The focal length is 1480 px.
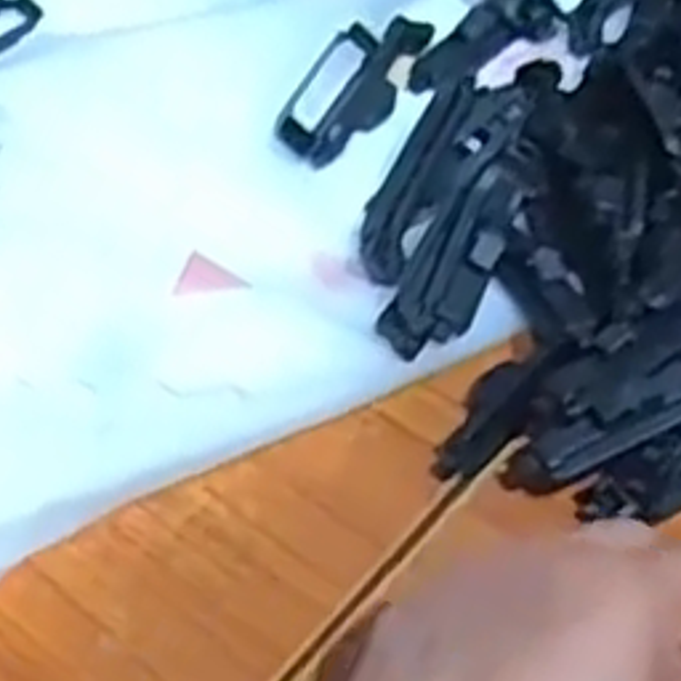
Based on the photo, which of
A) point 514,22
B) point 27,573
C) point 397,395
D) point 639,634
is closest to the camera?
point 639,634

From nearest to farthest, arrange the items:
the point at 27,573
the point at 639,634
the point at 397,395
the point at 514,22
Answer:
the point at 639,634 → the point at 27,573 → the point at 397,395 → the point at 514,22

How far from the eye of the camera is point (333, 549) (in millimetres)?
452

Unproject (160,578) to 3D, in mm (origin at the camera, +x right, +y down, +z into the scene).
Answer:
(-53, 70, 432)

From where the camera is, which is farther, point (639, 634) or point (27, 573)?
point (27, 573)

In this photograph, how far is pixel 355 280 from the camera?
49.8cm

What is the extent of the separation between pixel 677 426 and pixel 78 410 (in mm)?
179

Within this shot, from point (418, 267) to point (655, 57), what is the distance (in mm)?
121

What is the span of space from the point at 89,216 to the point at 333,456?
11.1 cm

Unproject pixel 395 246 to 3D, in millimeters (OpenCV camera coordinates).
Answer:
(17, -31, 489)

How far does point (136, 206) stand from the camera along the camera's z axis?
0.485 m

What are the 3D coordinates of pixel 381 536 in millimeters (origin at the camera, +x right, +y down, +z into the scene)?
(13, 60, 456)

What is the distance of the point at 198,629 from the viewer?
0.428 metres

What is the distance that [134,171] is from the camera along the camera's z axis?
49.2 centimetres

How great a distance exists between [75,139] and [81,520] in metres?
0.132

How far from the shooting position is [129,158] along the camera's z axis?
1.622 ft

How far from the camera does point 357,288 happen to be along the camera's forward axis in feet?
1.626

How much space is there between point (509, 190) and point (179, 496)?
0.492ft

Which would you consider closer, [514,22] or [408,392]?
[408,392]

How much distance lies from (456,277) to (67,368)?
12.5 cm

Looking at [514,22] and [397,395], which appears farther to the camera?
[514,22]

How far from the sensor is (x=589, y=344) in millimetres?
456

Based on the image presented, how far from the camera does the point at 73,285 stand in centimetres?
46.8
